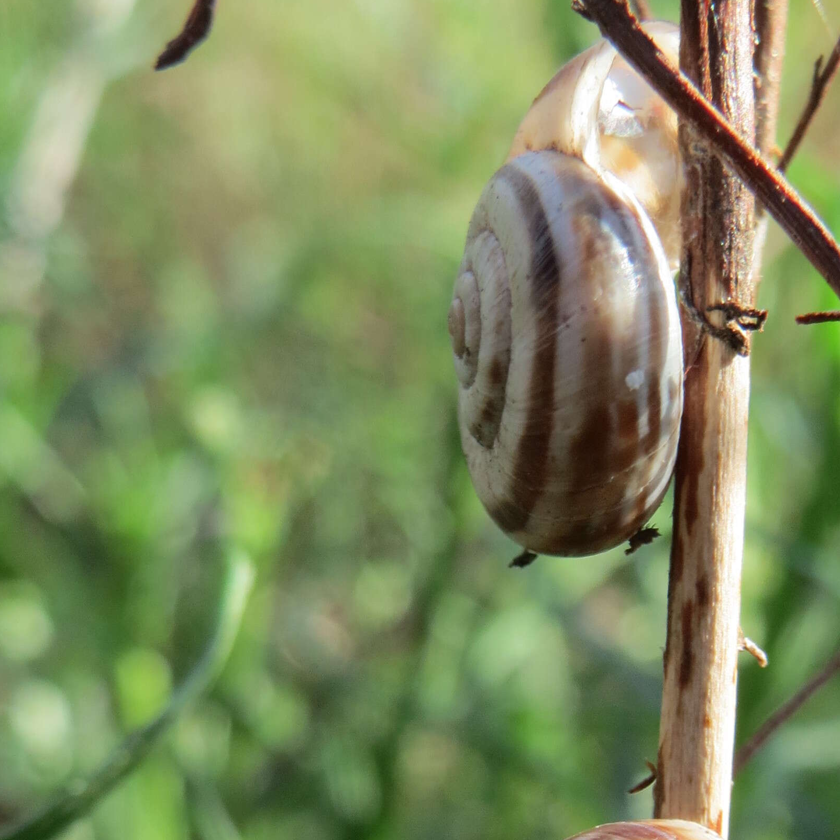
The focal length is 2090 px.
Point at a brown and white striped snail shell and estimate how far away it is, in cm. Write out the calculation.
Pixel: (576, 315)
Opposite edges: (557, 550), (595, 46)
Size in pixels = √((595 − 557)² + (550 − 46)²) = 505 px
Real size ≈ 1.7 cm
Distance = focal length × real size / size in pixels = 2090 × 1.7 / 505 = 7.0 cm
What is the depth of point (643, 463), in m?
0.071
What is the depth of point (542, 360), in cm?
7.1
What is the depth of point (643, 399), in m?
0.069
